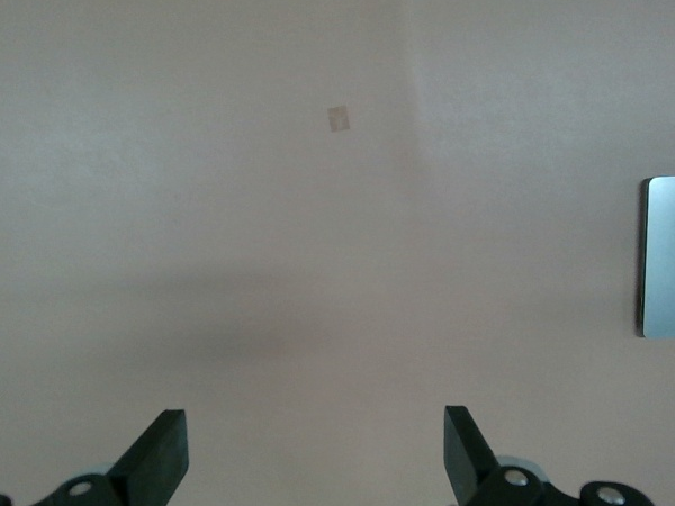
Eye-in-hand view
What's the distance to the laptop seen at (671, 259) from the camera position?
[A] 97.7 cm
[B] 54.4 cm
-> B
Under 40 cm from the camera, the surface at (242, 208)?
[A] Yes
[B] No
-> B
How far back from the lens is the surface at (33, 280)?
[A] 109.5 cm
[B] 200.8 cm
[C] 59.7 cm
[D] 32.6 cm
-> C
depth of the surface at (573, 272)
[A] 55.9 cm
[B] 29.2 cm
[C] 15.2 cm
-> A
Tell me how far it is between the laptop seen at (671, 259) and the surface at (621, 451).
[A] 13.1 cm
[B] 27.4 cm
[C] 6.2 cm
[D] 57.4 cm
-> B
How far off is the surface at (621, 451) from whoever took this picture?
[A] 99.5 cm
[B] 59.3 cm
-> B
